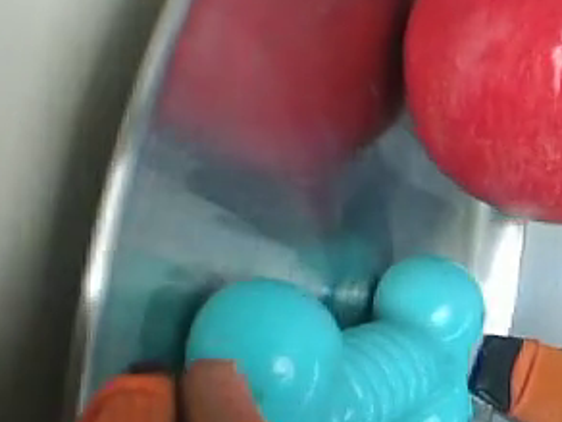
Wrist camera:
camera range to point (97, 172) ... 7.4 inches.
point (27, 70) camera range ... 6.6 inches.
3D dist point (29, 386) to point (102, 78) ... 2.5 inches.
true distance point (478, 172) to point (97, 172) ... 4.4 inches.
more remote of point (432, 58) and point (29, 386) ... Point (432, 58).
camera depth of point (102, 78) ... 7.4 inches.
